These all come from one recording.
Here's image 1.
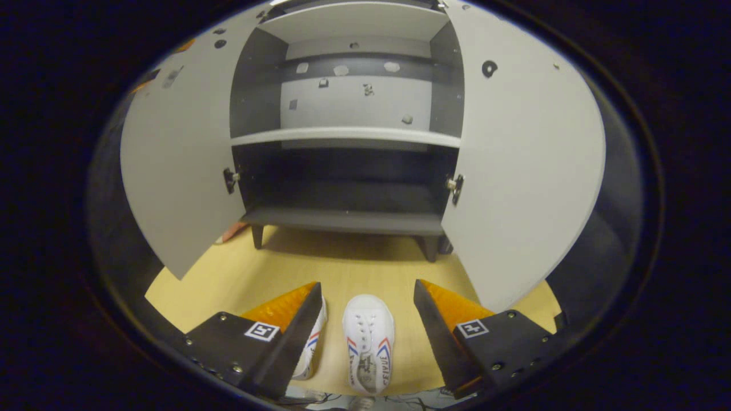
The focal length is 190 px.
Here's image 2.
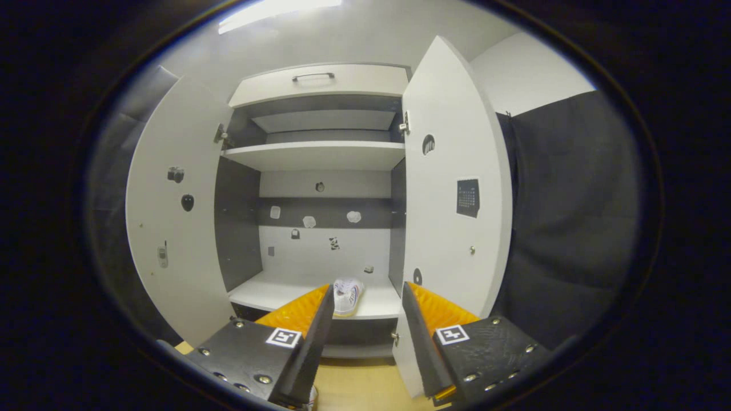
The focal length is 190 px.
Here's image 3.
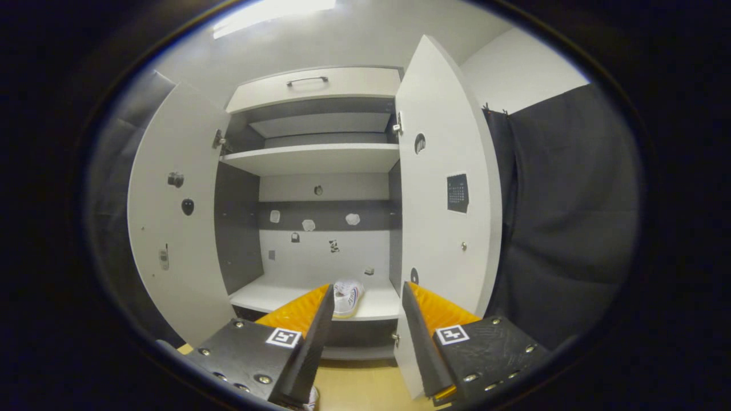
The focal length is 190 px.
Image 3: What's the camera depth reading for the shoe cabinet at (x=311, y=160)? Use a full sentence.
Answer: The z-distance from the camera to the shoe cabinet at (x=311, y=160) is 48 centimetres.
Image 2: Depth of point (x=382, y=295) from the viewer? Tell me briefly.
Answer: The distance from the camera to point (x=382, y=295) is 49 centimetres.
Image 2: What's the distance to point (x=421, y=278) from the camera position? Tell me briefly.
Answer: The depth of point (x=421, y=278) is 26 centimetres.
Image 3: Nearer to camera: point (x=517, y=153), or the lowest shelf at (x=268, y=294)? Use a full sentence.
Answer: Point (x=517, y=153) and the lowest shelf at (x=268, y=294) differ in depth, and the closer of them is the lowest shelf at (x=268, y=294).
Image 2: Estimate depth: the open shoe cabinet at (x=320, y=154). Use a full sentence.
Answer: The open shoe cabinet at (x=320, y=154) sits 46 centimetres from the camera.
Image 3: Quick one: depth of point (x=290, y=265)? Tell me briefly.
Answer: From the lens, point (x=290, y=265) is about 63 centimetres away.
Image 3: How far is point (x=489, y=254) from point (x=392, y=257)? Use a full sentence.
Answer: Measured in 3D, the distance from point (x=489, y=254) to point (x=392, y=257) is 52 centimetres.
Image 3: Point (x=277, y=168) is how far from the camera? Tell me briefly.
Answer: Point (x=277, y=168) is at a depth of 54 centimetres.
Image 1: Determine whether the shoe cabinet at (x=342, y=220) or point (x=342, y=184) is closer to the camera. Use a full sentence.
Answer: Comparing the shoe cabinet at (x=342, y=220) and point (x=342, y=184), the smaller distance from the camera belongs to the shoe cabinet at (x=342, y=220).
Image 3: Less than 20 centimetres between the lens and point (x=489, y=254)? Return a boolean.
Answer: True
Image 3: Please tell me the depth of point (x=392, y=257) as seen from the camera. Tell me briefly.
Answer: Point (x=392, y=257) lies at roughly 61 centimetres from the camera.
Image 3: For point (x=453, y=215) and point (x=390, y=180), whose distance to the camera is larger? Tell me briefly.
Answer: For point (x=453, y=215) versus point (x=390, y=180), the deeper object is point (x=390, y=180).
